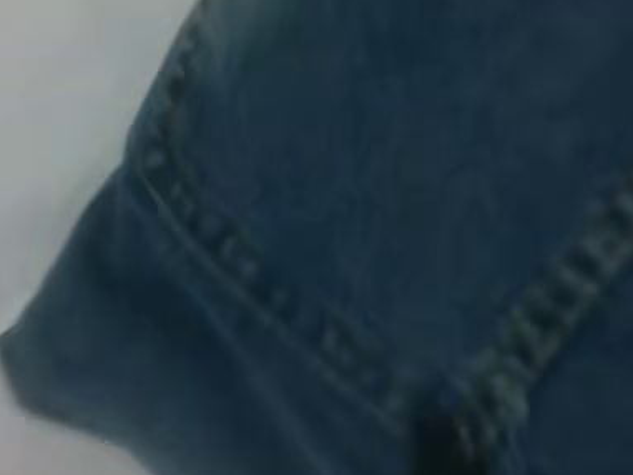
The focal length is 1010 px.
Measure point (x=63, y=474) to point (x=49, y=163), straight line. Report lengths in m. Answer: 0.092 m
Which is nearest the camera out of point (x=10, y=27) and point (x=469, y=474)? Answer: point (x=469, y=474)
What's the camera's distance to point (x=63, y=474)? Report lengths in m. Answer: 0.302 m
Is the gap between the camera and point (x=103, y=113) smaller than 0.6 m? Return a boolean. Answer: true
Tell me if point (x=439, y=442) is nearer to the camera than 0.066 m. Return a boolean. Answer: false
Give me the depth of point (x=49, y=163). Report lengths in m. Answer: 0.301 m
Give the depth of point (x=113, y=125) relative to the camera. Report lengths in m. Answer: 0.291 m
